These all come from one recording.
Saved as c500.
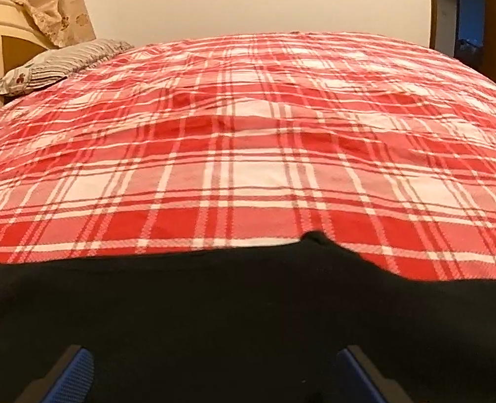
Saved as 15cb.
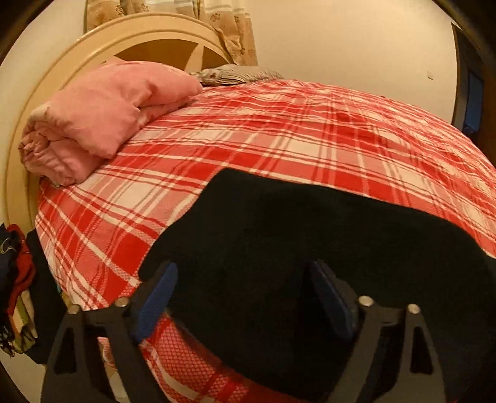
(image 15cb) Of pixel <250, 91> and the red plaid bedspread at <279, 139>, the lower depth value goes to the red plaid bedspread at <279, 139>.
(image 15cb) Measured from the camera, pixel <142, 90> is 32.6 cm away.
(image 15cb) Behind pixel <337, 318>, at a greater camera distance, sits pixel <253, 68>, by 92.4 cm.
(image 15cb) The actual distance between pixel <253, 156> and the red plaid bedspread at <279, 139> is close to 6.4 cm.
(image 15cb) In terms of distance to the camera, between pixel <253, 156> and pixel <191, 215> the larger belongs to pixel <253, 156>.
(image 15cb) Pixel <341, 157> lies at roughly 22.3 cm from the camera.
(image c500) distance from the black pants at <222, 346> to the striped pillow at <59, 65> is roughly 115.8 cm
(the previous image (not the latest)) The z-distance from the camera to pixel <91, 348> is 12.4 cm.
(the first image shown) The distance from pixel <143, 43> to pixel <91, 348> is 197.6 cm.
